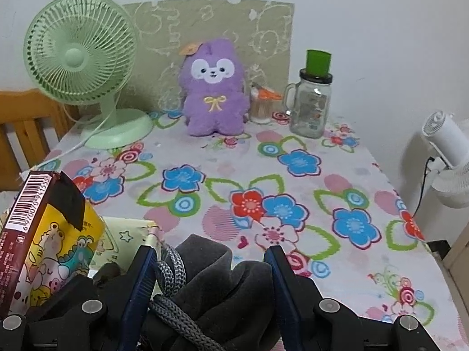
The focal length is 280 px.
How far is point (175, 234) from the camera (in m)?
0.370
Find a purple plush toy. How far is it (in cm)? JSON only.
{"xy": [212, 74], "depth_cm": 54.6}
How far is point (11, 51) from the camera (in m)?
0.566
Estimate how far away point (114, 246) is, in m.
0.270
